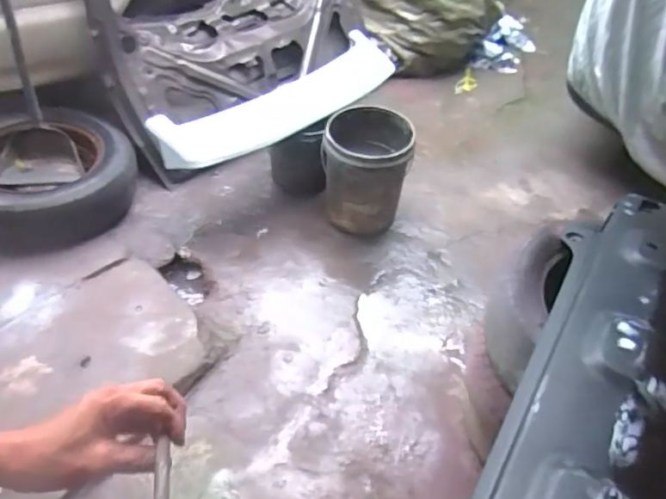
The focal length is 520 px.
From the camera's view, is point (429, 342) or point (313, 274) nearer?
point (429, 342)

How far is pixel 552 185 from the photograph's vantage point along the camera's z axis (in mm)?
1967

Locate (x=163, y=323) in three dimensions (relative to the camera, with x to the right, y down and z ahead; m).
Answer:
(-0.489, 0.213, 1.512)

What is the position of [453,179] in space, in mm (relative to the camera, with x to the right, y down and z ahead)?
(492, -285, 2127)

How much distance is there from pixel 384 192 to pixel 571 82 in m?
0.978

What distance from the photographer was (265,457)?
53.05 inches

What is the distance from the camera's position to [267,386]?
144.7 centimetres

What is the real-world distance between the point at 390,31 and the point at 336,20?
0.260 meters

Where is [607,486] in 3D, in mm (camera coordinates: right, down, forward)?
(316, 273, 602)

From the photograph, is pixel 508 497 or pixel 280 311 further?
pixel 280 311

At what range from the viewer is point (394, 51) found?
2348 mm

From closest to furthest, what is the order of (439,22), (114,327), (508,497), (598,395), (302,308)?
(508,497) → (598,395) → (114,327) → (302,308) → (439,22)

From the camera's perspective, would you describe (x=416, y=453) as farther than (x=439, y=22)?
No

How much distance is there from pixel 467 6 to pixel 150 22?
1.337m

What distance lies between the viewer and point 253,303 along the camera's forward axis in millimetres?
1636

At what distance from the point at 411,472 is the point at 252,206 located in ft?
3.403

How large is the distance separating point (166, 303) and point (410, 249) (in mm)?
819

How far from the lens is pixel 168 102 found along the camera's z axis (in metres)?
1.856

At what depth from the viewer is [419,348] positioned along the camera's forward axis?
153.7 cm

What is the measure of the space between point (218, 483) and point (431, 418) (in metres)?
0.572

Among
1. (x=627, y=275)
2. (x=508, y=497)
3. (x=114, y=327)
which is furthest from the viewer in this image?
(x=114, y=327)

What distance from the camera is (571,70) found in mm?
2018

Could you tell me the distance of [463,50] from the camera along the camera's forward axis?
7.582ft
